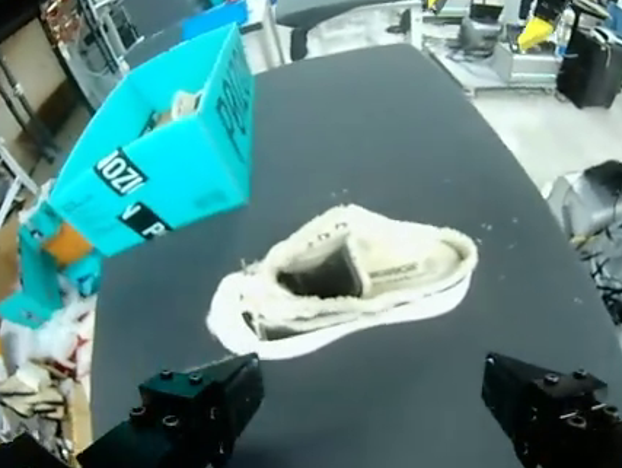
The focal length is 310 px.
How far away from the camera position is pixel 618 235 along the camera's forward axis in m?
0.60

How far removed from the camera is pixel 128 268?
0.42m

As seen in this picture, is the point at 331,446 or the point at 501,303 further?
the point at 501,303

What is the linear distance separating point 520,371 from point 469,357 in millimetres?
201

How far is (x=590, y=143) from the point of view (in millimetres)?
1214

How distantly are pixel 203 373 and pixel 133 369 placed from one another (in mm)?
342

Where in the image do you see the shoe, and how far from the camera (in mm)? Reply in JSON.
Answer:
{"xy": [347, 285], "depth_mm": 256}

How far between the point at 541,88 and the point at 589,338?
2.13 metres

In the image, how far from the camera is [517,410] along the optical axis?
0.217 feet

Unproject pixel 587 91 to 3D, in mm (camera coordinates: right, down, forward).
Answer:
(1771, -1046, 1273)

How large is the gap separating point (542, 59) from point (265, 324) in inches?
85.53

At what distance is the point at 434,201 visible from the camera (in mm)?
350

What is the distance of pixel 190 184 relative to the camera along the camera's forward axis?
370 millimetres

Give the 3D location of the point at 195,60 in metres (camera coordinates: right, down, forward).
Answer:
(-0.274, -0.379, 0.572)

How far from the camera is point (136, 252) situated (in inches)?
17.05

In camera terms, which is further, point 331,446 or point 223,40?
point 223,40

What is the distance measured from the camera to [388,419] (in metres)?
0.23

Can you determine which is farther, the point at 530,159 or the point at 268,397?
the point at 530,159
